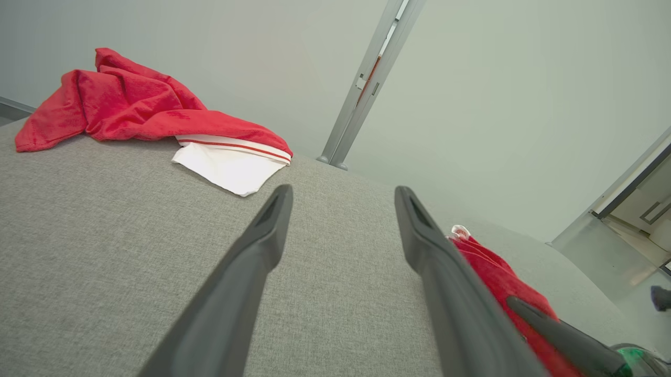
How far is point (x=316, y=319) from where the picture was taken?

21.4 cm

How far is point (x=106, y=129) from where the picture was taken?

28.0 cm

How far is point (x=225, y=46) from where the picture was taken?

62.9 cm

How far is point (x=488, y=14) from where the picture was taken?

60.8 cm

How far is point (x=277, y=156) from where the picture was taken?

38.8 cm

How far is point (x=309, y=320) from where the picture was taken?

21.1 cm

